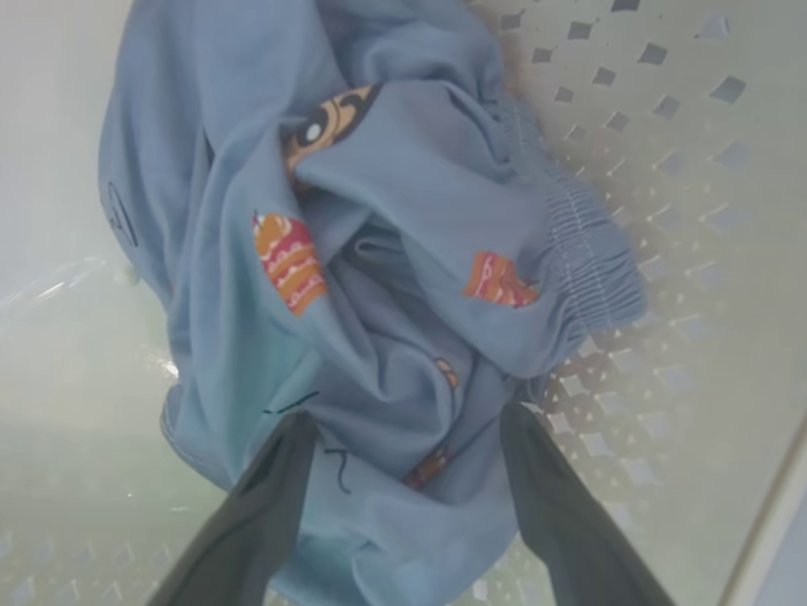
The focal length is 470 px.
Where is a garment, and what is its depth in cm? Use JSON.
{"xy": [383, 287], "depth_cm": 9.9}
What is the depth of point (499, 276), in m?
0.093
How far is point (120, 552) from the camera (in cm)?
15.3
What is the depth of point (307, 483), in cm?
9.2
